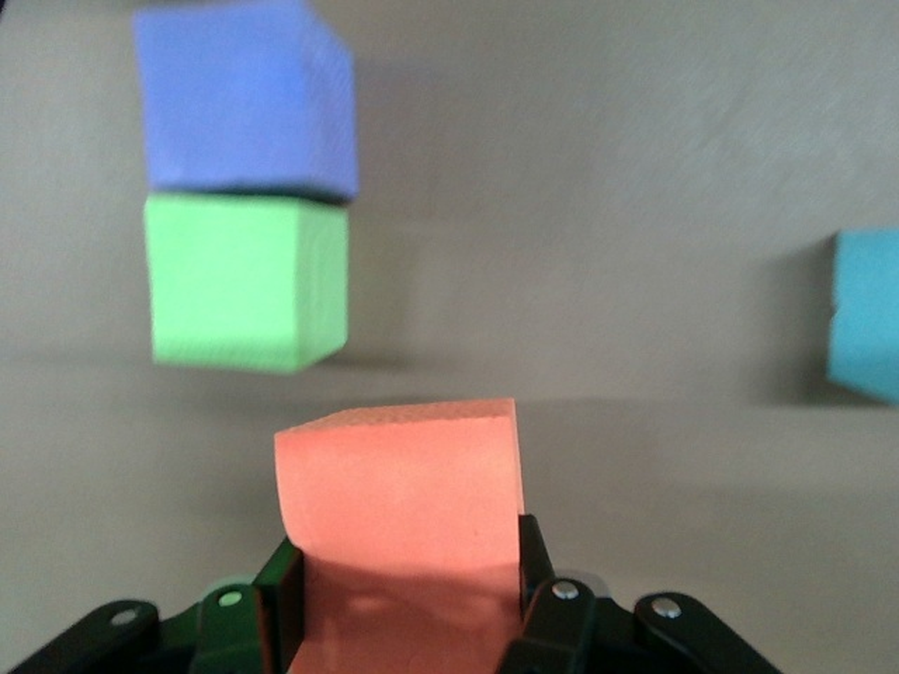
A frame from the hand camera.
<question>If the green block at (247, 270) were shoved straight toward the orange block at (401, 497), which way would it slide in the camera's view, right or left?
Options: left | right</question>
<answer>right</answer>
<question>Were both items moved onto the same ray from the camera without changing their distances, which would be the occluded one, the orange block at (401, 497) or the green block at (247, 270)?
Options: the orange block | the green block</question>
<answer>the green block</answer>
<question>If I crop a thin strip at a time from the left side, which of the orange block at (401, 497) or the purple block at (247, 77) stays in the picture longer?
Options: the orange block | the purple block</question>
<answer>the orange block</answer>
<question>If the purple block at (247, 77) were moved slightly rightward in the frame, would it get farther from the light blue block at (863, 364) in the image?
Options: yes | no</question>
<answer>no</answer>
<question>When passing the green block at (247, 270) over to the light blue block at (863, 364), does the object travel rightward in the photo?
Options: yes | no</question>
<answer>yes</answer>
